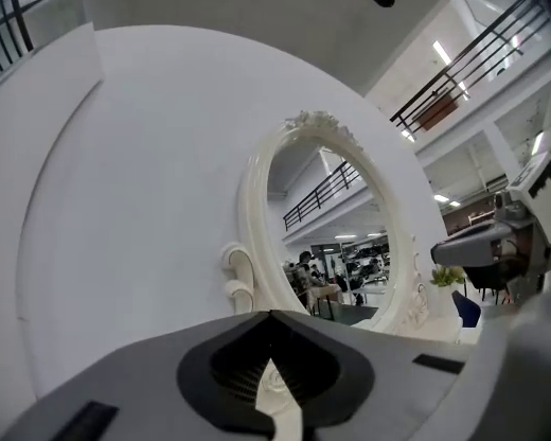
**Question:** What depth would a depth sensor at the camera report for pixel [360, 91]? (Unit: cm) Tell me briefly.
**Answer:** Close to 351.3 centimeters.

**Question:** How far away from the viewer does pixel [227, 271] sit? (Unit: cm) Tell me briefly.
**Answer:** It's about 27.5 centimeters away.

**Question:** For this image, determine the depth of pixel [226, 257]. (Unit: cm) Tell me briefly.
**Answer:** 25.1 centimeters or so.

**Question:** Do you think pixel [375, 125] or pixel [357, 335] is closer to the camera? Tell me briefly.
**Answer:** Pixel [357, 335] is closer to the camera.

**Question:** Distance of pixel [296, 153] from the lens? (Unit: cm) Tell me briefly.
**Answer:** I'd say 46.2 centimeters.

